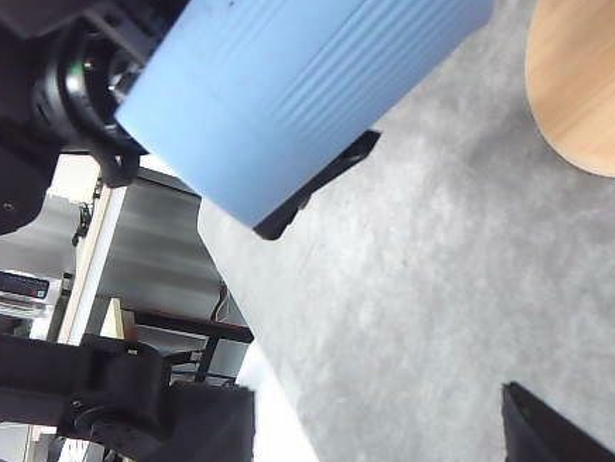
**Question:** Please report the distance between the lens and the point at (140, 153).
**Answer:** The point at (140, 153) sits 28.9 cm from the camera.

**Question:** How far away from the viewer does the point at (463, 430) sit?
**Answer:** In this image, the depth of the point at (463, 430) is roughly 29.0 cm.

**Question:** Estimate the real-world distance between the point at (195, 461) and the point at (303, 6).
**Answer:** The vector from the point at (195, 461) to the point at (303, 6) has a length of 12.9 cm.

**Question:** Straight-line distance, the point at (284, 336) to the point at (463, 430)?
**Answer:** Measured in 3D, the distance from the point at (284, 336) to the point at (463, 430) is 24.5 cm.

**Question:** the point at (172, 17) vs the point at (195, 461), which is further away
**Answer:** Comparing how far the point at (172, 17) and the point at (195, 461) are from the camera, the farther is the point at (172, 17).

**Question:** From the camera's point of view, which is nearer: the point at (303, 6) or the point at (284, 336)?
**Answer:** Of the point at (303, 6) and the point at (284, 336), the one in front from the camera's view is the point at (303, 6).

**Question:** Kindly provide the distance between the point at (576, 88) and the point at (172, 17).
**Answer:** The point at (576, 88) and the point at (172, 17) sit about 16.5 cm from each other.

